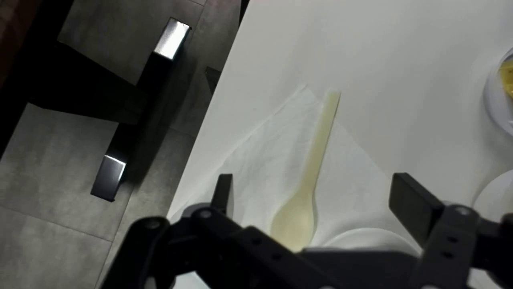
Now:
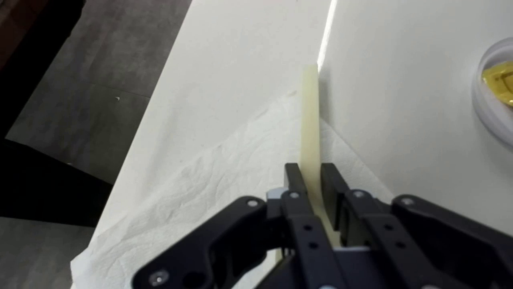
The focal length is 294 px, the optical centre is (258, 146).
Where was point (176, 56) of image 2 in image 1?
[251, 11]
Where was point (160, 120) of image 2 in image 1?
[237, 71]
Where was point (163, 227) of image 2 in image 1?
[238, 156]
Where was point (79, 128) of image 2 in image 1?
[80, 12]
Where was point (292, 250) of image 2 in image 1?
on the gripper
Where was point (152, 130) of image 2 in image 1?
[230, 79]
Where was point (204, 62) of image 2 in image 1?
[275, 21]
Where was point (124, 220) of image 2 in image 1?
[211, 148]
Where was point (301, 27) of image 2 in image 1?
out of view
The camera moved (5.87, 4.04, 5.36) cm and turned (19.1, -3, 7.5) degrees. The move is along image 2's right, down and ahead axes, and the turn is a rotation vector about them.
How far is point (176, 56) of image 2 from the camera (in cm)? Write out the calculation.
In image 1: (251, 11)
Lens distortion: small
Corrected for the turn = (251, 11) rotated by (-19.1, 3, -7.5) degrees = (256, 118)
Shift in x = 256 - 176 = 80 px
Pixels from centre = 256 - 258 = -2 px
Depth = (focal length · move right - pixels from centre · move ahead) / shift = (294 · 5.87 - (-2) · 5.36) / 80 = (1725.78 - (-10.72)) / 80 = 1736.5 / 80 = 21.7 cm
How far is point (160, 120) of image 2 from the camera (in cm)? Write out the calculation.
In image 1: (237, 71)
Lens distortion: small
Corrected for the turn = (237, 71) rotated by (-19.1, 3, -7.5) degrees = (250, 173)
Shift in x = 250 - 160 = 90 px
Pixels from centre = 250 - 258 = -8 px
Depth = (focal length · move right - pixels from centre · move ahead) / shift = (294 · 5.87 - (-8) · 5.36) / 90 = (1725.78 - (-42.88)) / 90 = 1768.66 / 90 = 19.7 cm
